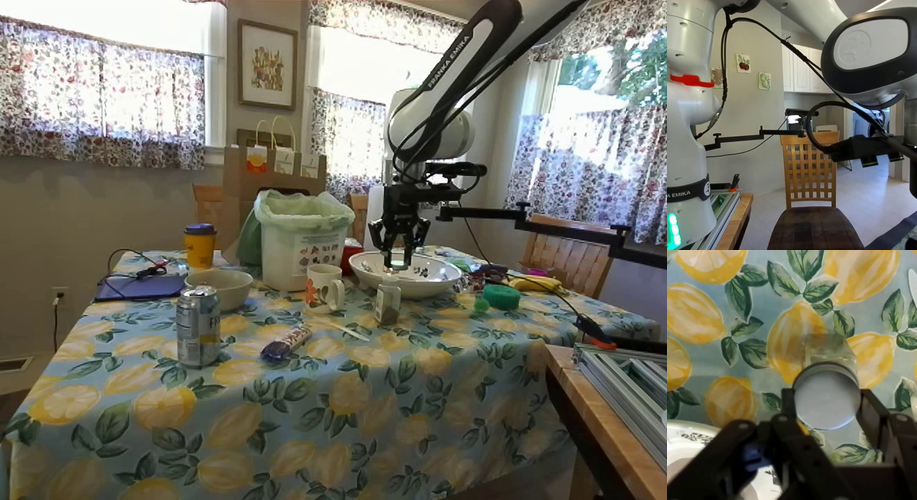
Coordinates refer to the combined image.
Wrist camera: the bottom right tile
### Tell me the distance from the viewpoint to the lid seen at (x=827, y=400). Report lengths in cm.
Somewhere near 16.8 cm.

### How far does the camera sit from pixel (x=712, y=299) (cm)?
Around 28.1 cm.

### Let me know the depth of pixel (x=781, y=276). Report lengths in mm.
Depth: 270 mm.

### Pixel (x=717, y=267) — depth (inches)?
Looks like 10.6 in.

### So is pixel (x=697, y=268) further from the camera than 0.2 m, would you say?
yes

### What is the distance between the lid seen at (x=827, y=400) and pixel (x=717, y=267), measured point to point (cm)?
Roughly 19.1 cm in a straight line.

